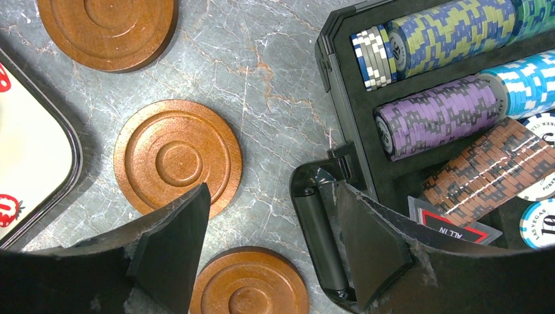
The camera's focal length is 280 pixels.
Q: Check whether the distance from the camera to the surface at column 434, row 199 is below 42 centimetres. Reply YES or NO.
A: YES
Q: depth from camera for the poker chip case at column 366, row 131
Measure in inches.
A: 7.8 inches
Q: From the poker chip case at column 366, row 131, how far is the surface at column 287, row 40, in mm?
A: 106 millimetres
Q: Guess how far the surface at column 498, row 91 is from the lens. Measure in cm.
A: 18.1 centimetres
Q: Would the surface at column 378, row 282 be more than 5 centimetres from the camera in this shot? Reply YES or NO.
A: YES
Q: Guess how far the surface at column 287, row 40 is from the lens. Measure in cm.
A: 24.0 centimetres
